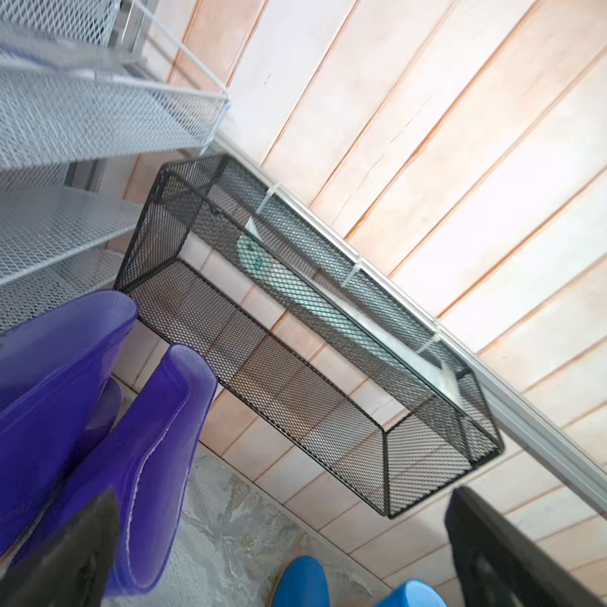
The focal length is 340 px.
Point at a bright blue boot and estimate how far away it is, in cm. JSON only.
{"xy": [303, 587], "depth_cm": 44.2}
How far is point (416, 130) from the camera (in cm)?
32.0
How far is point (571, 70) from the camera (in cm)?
27.8
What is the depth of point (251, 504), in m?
0.529
